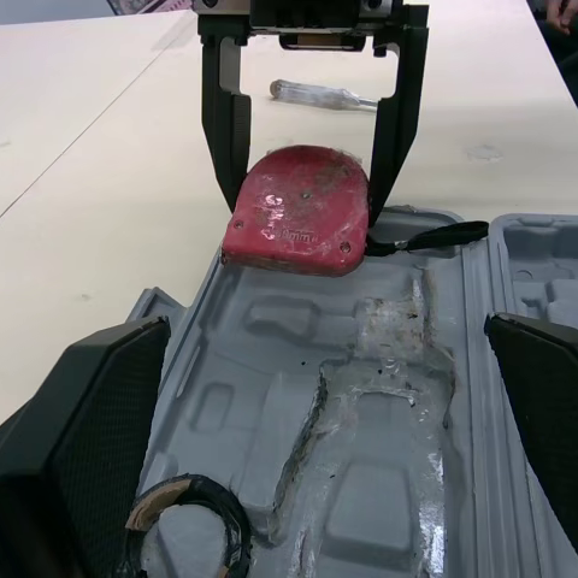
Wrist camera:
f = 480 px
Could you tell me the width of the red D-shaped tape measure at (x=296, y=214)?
About 5.6 cm

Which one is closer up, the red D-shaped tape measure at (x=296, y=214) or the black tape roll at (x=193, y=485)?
The black tape roll

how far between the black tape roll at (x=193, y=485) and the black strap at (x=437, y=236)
About 15.0 cm

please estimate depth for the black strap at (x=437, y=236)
About 22.3 cm

